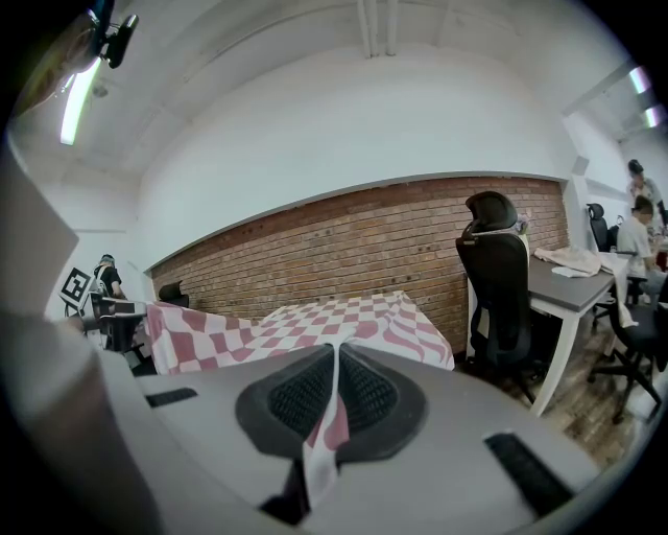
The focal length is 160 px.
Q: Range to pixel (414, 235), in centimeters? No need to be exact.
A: 101cm
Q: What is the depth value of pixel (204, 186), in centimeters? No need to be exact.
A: 114cm
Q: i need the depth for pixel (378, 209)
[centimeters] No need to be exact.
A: 104cm
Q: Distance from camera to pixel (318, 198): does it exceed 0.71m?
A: Yes
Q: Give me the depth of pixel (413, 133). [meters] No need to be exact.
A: 0.82m
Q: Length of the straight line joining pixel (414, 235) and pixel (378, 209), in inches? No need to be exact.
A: 12in
